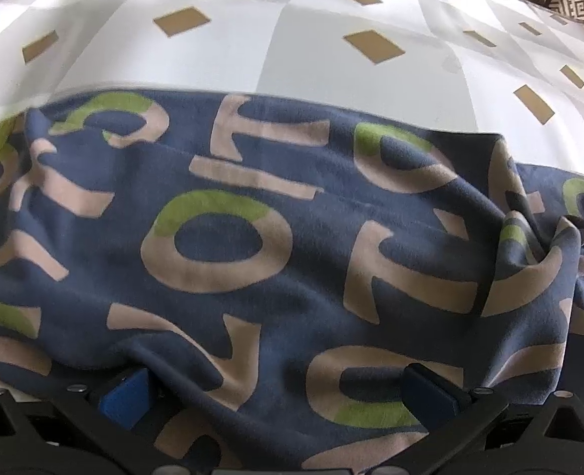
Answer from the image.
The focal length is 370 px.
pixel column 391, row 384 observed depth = 15.4 cm
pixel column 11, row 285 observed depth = 14.4 cm
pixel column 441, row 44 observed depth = 32.7 cm
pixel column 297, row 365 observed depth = 15.8 cm
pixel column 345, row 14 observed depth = 33.7 cm
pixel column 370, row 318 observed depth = 17.3 cm
